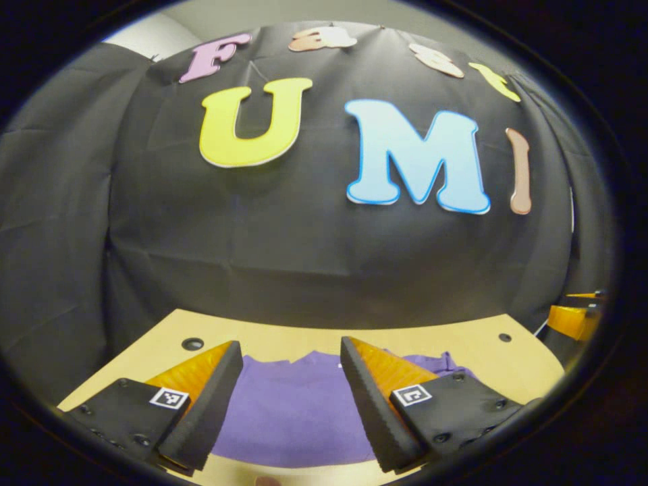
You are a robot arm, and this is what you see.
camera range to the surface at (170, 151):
492 mm
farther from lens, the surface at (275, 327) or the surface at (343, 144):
The surface at (275, 327)
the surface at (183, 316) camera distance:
510 mm
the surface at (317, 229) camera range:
511 mm
